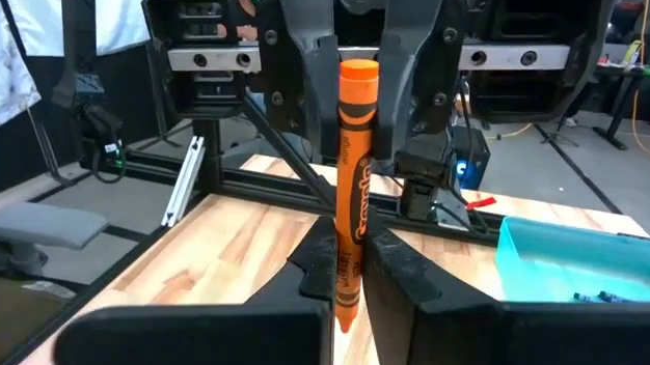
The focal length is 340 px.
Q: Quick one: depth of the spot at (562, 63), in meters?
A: roughly 0.14 meters
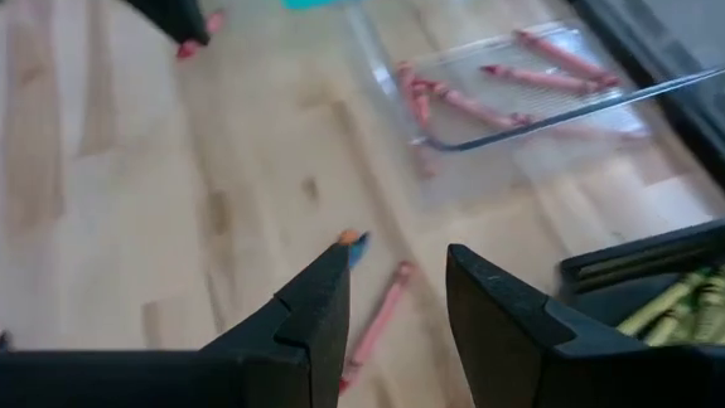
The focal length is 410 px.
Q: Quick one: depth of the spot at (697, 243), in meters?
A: roughly 0.23 meters
